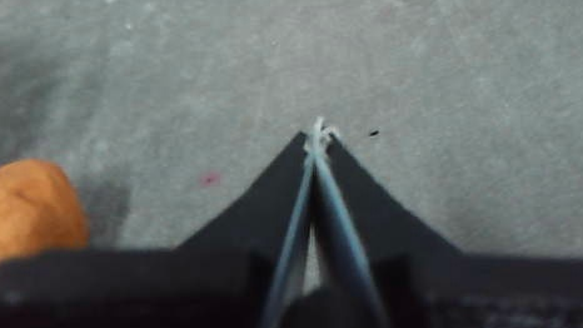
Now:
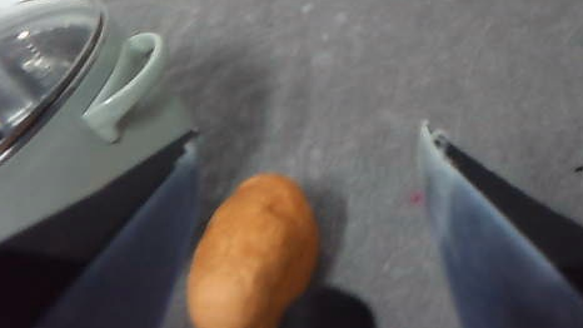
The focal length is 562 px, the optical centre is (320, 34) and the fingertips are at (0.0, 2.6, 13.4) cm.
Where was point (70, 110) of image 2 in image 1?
out of view
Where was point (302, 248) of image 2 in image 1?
[61, 241]
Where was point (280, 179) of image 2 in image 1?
[39, 163]
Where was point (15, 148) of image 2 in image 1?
out of view
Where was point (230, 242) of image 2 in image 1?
out of view
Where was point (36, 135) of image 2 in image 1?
out of view
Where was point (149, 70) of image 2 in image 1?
out of view
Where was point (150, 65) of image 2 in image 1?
out of view
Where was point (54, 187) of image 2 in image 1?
out of view
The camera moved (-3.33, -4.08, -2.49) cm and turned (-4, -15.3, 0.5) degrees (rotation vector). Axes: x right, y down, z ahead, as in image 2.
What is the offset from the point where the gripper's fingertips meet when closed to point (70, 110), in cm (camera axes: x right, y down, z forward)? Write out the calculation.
In image 1: out of view, so can't triangulate
Depth by eye ~ 30.6 cm
Right of the camera = (x - centre x) * depth / focal length = (70 - 320) * 30.6 / 562 = -13.6 cm
Down from the camera = (y - centre y) * depth / focal length = (110 - 34) * 30.6 / 562 = 4.1 cm
From the fingertips = (right, down, depth) - fingertips = (-13.6, 4.1, 30.6) - (0.0, 2.6, 13.4) = (-13.6, 1.5, 17.2) cm
Between the fingers? no
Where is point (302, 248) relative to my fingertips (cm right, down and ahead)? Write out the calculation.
In image 1: (61, 241)
Lens distortion: small
Without the rotation = (61, 241) rotated by (4, 15.3, -0.5) degrees = (232, 185)
Disparity in x = 232 - 302 = -70 px
Pixels from centre = 232 - 320 = -88 px
Depth = (focal length * move right - pixels from centre * move ahead) / disparity = (562 * (-3.33) - (-88) * (-2.49)) / (-70) = (-1871.46 - 219.12) / (-70) = -2090.58 / (-70) = 29.9 cm
Right of the camera = (x - centre x) * depth / focal length = (302 - 320) * 29.9 / 562 = -1.0 cm
Down from the camera = (y - centre y) * depth / focal length = (248 - 34) * 29.9 / 562 = 11.4 cm
From the fingertips = (right, down, depth) - fingertips = (-1.0, 11.4, 29.9) - (0.0, 2.6, 13.4) = (-1.0, 8.8, 16.5) cm
Between the fingers? no
